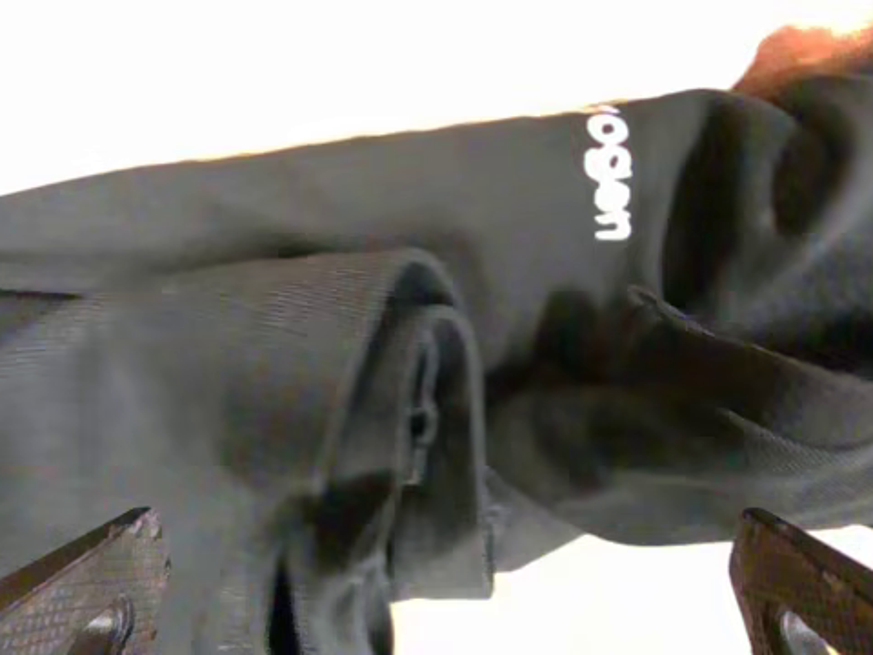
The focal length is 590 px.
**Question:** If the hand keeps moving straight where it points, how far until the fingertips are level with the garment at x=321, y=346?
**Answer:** Close to 5.0 cm.

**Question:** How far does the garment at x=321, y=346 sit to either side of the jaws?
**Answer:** For the garment at x=321, y=346: 3.0 cm left.

